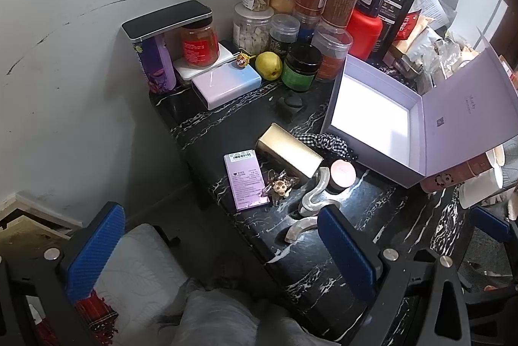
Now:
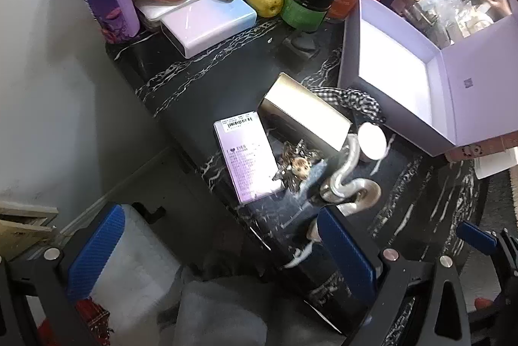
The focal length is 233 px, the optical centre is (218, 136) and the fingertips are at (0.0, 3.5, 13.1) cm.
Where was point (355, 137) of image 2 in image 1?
[327, 169]
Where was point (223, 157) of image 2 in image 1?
[228, 179]
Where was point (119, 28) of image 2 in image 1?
[161, 83]
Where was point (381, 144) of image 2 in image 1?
[351, 175]
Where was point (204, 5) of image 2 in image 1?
[223, 70]
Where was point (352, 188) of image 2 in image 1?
[320, 206]
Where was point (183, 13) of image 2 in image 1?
[208, 76]
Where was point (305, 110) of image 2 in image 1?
[287, 149]
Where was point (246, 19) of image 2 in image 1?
[253, 82]
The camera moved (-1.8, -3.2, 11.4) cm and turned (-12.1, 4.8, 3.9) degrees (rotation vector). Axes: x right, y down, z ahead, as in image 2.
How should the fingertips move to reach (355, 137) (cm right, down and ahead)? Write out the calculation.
Match in image 1: (327, 169)
Lens distortion: too large to triangulate
Estimated depth ≈ 23.7 cm
Right of the camera ≈ 16.0 cm
Down from the camera ≈ 0.1 cm
Offset = (right, down, depth) - fingertips = (16.0, 0.1, 23.7) - (0.0, 3.5, 13.1) = (16.0, -3.4, 10.6) cm
Between the fingers? no
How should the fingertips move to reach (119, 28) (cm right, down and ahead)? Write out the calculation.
Match in image 1: (161, 83)
Lens distortion: too large to triangulate
Estimated depth ≈ 26.1 cm
Right of the camera ≈ -12.9 cm
Down from the camera ≈ -14.1 cm
Offset = (right, down, depth) - fingertips = (-12.9, -14.1, 26.1) - (0.0, 3.5, 13.1) = (-12.9, -17.6, 13.0) cm
Between the fingers? no
